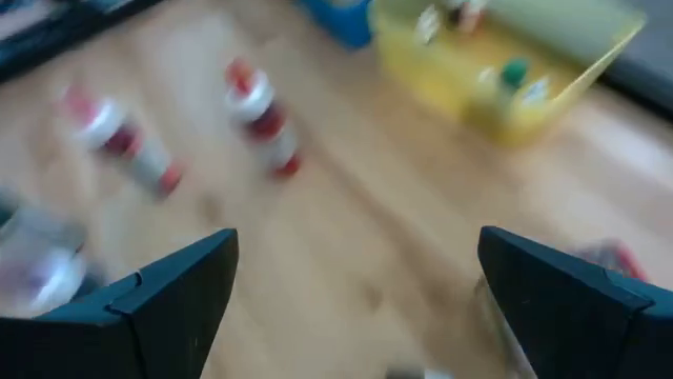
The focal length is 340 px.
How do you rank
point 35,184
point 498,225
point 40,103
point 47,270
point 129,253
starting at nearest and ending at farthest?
point 47,270 → point 498,225 → point 129,253 → point 35,184 → point 40,103

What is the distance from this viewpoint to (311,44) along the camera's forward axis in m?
0.398

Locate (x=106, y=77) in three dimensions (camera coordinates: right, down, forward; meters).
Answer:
(-0.289, -0.141, 0.428)

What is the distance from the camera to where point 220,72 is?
1.309 ft

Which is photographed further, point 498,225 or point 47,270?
point 498,225

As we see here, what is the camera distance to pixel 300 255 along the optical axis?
27.3 centimetres

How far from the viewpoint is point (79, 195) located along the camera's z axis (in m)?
0.339

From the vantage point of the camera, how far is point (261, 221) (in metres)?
0.294

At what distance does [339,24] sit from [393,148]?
0.148m

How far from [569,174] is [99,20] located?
0.597 metres

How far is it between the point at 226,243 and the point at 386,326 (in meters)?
0.178

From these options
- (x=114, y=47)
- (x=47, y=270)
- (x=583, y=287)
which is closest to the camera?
(x=583, y=287)

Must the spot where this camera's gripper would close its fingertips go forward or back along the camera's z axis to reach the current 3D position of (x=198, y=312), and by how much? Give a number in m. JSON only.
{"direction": "back", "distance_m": 0.030}

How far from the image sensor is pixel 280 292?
261mm

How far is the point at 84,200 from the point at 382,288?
0.301 meters

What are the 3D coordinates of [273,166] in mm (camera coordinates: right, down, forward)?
(-52, -19, 290)

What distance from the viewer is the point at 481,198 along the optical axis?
0.274m

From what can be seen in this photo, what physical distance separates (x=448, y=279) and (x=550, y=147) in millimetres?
147

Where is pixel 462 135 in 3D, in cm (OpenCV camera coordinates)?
(11.4, -4.8, 30.6)

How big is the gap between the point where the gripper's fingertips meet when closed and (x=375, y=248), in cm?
16.1

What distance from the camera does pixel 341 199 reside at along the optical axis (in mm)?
292

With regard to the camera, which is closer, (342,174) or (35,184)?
(342,174)

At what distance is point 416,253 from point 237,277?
14.3 centimetres

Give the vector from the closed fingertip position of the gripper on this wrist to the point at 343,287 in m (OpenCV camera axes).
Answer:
(-0.004, 0.055, 0.146)

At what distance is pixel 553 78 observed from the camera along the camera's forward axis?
0.319 metres

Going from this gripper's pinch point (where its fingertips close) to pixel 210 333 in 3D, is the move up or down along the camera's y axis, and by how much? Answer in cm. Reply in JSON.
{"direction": "down", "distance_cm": 1.8}
